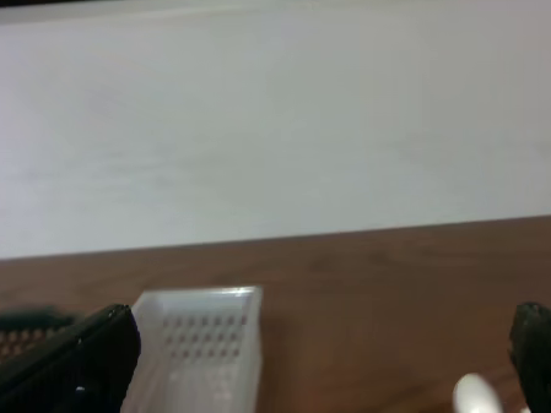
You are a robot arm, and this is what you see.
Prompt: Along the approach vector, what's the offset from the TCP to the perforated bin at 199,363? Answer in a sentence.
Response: The approach-axis offset between the TCP and the perforated bin at 199,363 is 230 mm.

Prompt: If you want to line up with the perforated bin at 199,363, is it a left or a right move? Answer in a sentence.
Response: To bring the tool in line with the perforated bin at 199,363, nudge it left.

